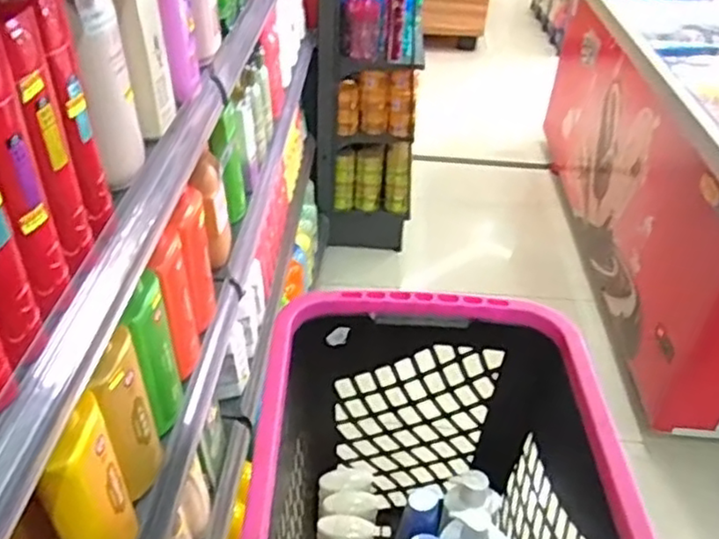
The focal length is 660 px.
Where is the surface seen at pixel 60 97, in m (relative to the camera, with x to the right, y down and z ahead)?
(-0.216, -0.124, 0.469)

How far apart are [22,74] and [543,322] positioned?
65.2 cm

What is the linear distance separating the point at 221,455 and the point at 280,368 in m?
0.446

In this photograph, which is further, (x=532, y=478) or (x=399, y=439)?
(x=399, y=439)

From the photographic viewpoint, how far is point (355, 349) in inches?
35.95

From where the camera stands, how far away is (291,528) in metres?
0.808

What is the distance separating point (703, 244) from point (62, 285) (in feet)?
5.862

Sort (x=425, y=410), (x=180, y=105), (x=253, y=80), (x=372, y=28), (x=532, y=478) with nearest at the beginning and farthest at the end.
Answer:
(x=180, y=105)
(x=532, y=478)
(x=425, y=410)
(x=253, y=80)
(x=372, y=28)

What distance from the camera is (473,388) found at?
94.3 centimetres

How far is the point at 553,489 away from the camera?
801 millimetres

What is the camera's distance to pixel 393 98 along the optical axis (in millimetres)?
2122

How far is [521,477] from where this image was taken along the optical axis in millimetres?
920

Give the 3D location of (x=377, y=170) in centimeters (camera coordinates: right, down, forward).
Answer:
(5.7, -34.1, 229.3)

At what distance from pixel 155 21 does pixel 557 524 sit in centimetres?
70.3

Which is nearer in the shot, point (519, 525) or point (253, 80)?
point (519, 525)

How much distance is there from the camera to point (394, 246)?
2.480 metres

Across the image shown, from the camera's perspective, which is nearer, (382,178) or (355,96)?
(355,96)

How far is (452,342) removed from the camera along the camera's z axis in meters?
0.905

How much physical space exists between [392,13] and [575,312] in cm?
114.1

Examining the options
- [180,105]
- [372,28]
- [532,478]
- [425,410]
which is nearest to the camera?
[180,105]

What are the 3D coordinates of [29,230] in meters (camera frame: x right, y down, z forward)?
(-0.219, -0.026, 0.431)

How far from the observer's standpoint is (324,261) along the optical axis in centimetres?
237.4

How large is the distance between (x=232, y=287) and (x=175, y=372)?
0.902 feet
